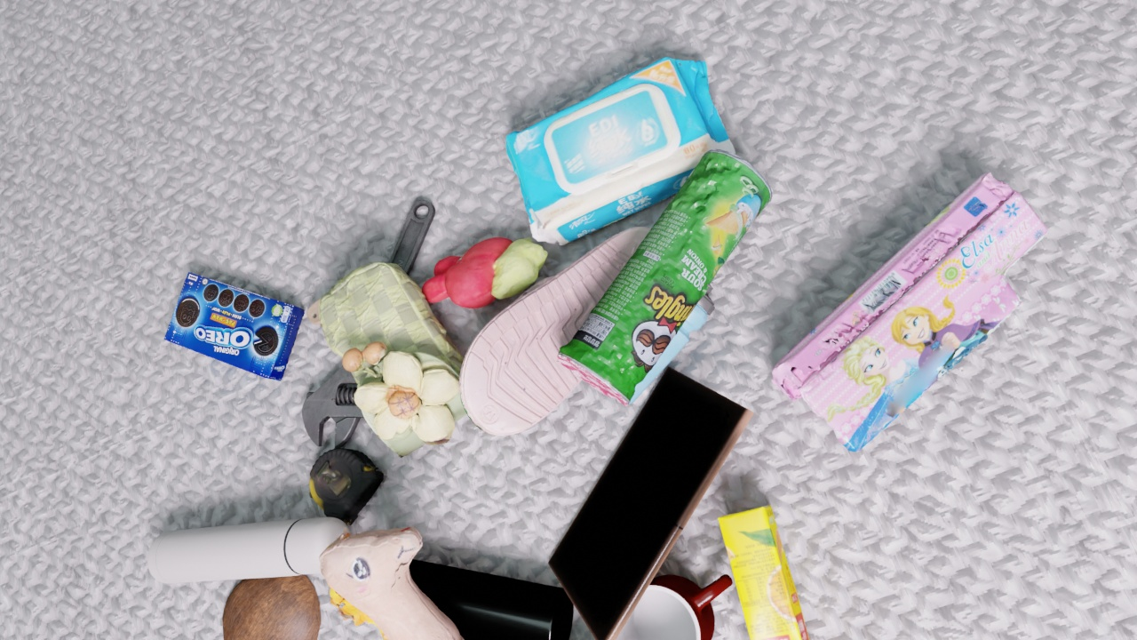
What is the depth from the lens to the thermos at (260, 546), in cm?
79.3
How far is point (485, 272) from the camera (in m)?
0.761
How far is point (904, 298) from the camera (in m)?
0.606
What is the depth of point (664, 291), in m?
0.647
